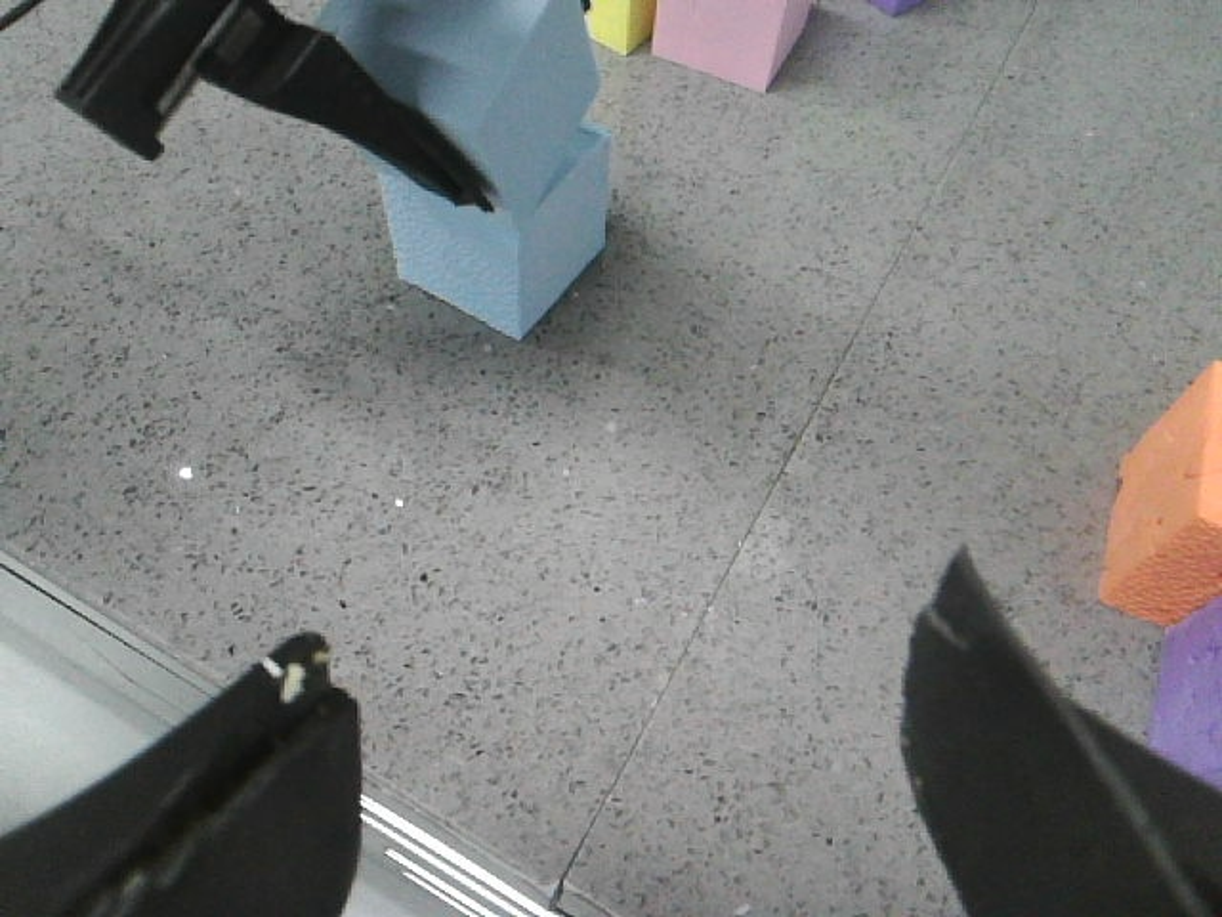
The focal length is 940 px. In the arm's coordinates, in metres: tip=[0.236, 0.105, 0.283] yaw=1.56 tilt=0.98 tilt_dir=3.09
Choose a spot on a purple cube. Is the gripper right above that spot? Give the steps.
Purple cube: at (1186, 725)
Going straight down, the gripper lands: below the picture
Gap right in the picture: about 0.168 m
Gap up in the picture: about 0.047 m
Picture right, in the arm's axes = (cos(yaw), sin(yaw)) = (cos(1.56), sin(1.56)) = (0.011, 1.000)
Picture up, in the arm's axes = (-sin(yaw), cos(yaw)) = (-1.000, 0.011)
Move = gap right * picture right + gap up * picture up = 0.168 * (0.011, 1.000) + 0.047 * (-1.000, 0.011) = (-0.045, 0.169) m
Goal = tip + move = (0.236, 0.105) + (-0.045, 0.169) = (0.191, 0.274) m
Length of the move = sqrt((-0.045)^2 + 0.169^2) = 0.175 m
Lined up (within 0.02 m)? 0.175 >= 0.02, so no
